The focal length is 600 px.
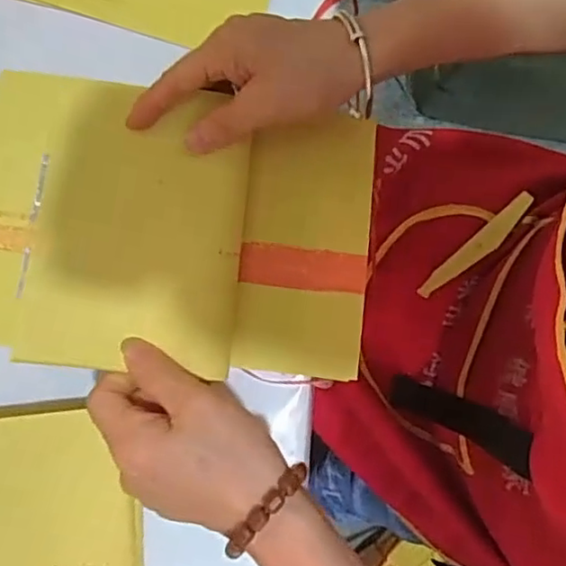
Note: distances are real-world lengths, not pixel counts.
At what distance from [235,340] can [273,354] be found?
0.023m

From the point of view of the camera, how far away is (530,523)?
1.233 ft

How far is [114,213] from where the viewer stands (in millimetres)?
329

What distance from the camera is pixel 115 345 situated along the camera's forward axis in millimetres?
322

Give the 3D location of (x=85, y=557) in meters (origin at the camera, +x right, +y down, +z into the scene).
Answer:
(-0.110, 0.151, 0.352)

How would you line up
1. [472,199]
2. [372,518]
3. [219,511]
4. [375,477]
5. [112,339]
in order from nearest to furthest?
[219,511] → [112,339] → [472,199] → [375,477] → [372,518]

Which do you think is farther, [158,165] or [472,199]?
[472,199]

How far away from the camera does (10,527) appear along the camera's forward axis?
0.347 meters

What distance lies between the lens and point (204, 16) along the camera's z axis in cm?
52.7

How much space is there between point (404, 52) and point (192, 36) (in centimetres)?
30.5

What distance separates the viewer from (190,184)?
1.075 ft

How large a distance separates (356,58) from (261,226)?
0.360ft

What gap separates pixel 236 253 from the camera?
0.327 metres

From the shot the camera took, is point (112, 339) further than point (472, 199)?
No

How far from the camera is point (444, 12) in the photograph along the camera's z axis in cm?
29.4

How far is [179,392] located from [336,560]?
0.101 meters

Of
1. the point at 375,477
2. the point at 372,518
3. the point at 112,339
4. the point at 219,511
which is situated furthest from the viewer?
the point at 372,518

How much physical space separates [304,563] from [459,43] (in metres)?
0.265

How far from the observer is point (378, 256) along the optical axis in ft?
1.625

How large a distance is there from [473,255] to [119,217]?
277mm

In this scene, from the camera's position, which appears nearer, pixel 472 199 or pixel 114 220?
pixel 114 220

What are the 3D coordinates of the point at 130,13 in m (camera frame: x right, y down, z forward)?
(-0.142, -0.249, 0.531)

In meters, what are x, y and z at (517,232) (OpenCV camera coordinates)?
(0.185, -0.041, 0.469)
